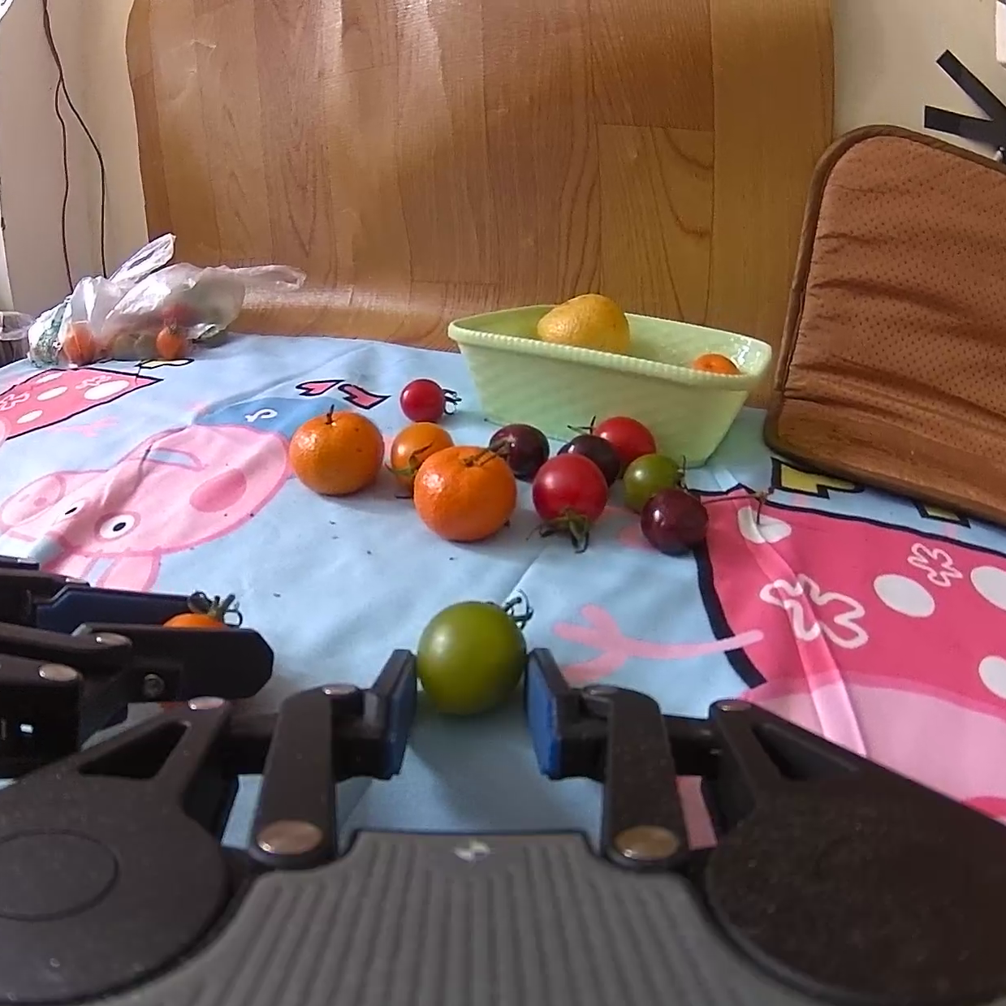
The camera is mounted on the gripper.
- Cutting a taut straight cable from the camera to each object, which object, the yellow citrus fruit at (588,320) or the orange tomato at (466,493), gets the shorter cable?
- the orange tomato
- If a flash went off at the camera, which object would its light reach last, the yellow citrus fruit at (588,320) or the orange tomato at (466,493)?
- the yellow citrus fruit
